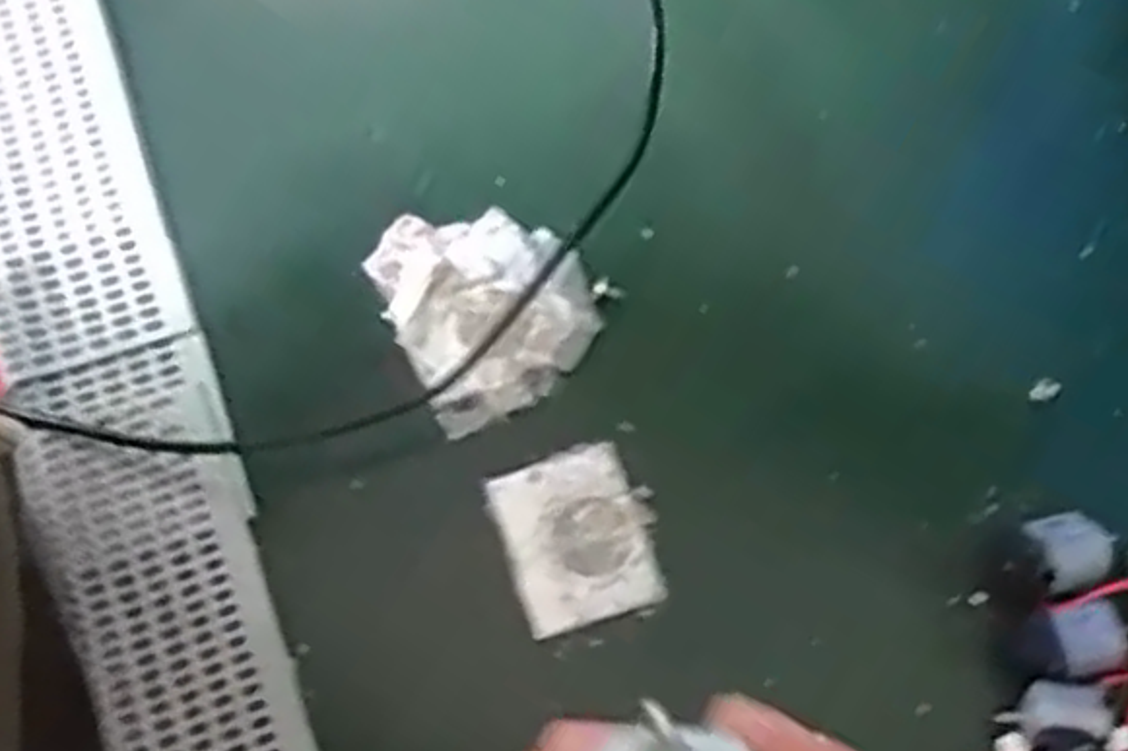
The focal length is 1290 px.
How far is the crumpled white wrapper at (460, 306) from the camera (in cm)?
36.3
